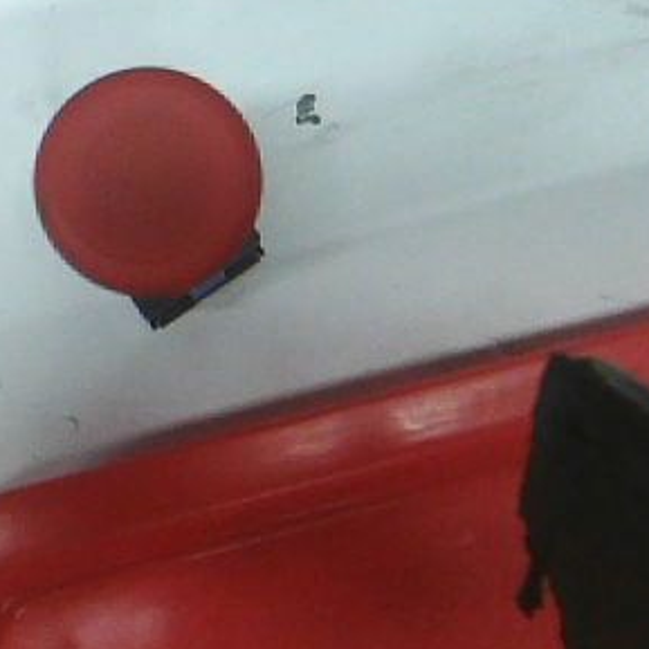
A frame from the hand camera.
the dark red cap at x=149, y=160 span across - 3.7 centimeters
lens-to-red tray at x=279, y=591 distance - 23.6 centimeters
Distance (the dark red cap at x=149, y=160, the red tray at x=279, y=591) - 10.9 centimeters
